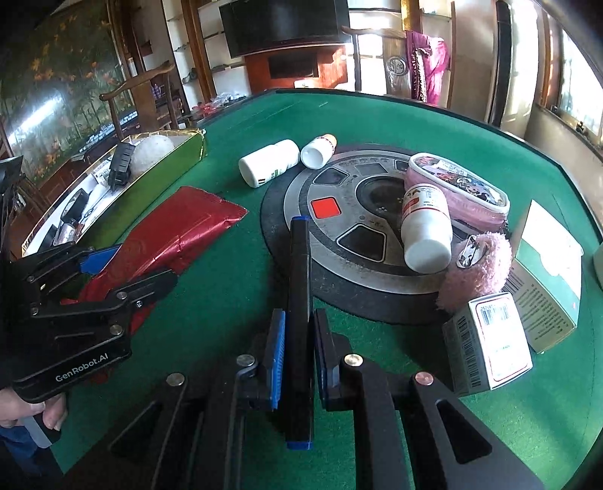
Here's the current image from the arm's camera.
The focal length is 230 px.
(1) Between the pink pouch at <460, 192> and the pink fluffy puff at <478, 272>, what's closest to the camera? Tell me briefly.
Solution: Going with the pink fluffy puff.
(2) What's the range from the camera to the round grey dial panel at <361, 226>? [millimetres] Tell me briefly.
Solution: 175 millimeters from the camera.
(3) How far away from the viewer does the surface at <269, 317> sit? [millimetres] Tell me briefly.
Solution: Roughly 138 millimeters from the viewpoint.
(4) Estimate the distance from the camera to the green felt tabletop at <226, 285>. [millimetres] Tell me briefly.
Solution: 156 millimeters from the camera.
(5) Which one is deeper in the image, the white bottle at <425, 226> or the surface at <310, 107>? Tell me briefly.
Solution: Farther: the surface at <310, 107>
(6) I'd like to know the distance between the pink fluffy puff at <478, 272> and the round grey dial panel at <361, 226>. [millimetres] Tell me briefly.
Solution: I'd say 97 millimeters.
